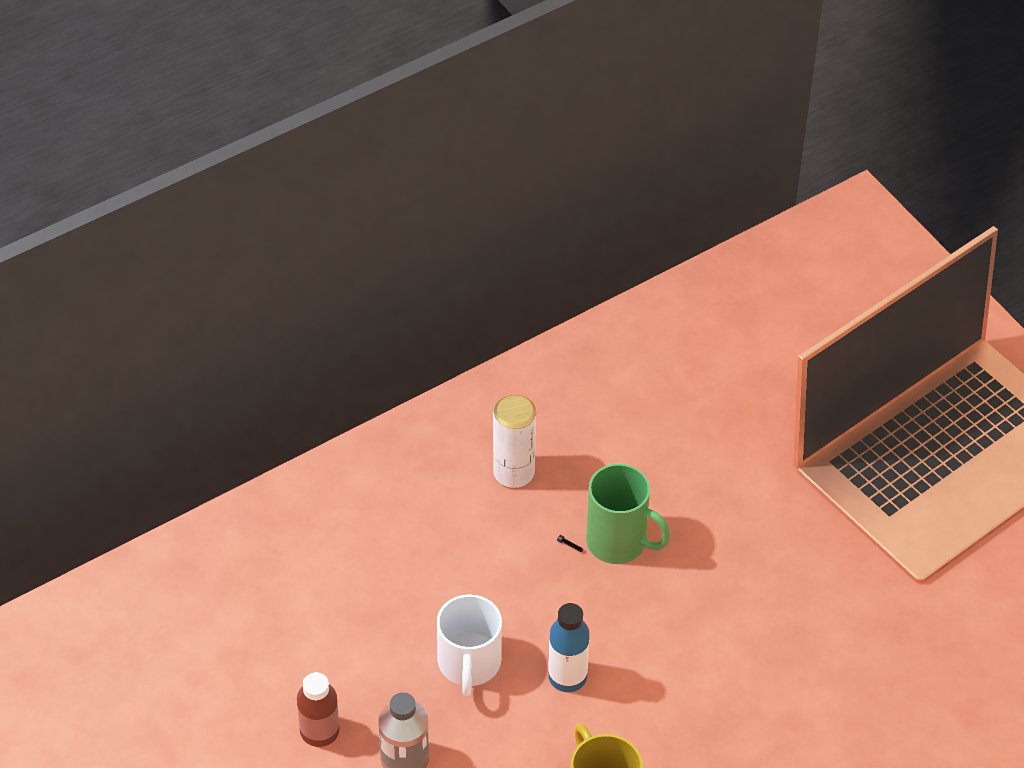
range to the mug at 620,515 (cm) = 340
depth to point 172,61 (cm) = 493
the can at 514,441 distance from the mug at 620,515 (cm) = 17
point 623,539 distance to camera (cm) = 344
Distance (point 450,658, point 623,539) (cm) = 27
